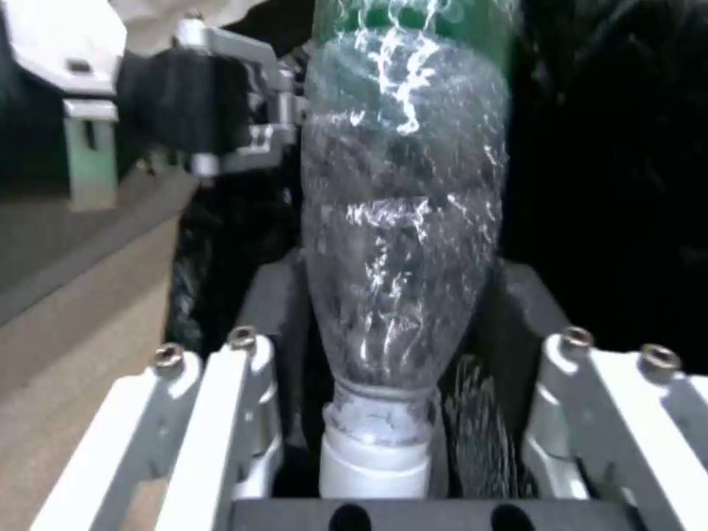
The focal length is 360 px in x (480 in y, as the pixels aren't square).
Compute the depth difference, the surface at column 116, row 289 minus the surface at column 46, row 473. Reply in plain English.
7.2 inches behind.
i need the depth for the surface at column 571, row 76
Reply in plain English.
Depth: 7.7 inches.
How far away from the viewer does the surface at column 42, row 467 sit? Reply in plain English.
Roughly 18.3 inches from the viewpoint.
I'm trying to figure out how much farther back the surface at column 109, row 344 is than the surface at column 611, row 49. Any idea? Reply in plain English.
Looks like 15.5 inches.
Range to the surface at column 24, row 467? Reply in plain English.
Estimated at 18.3 inches.
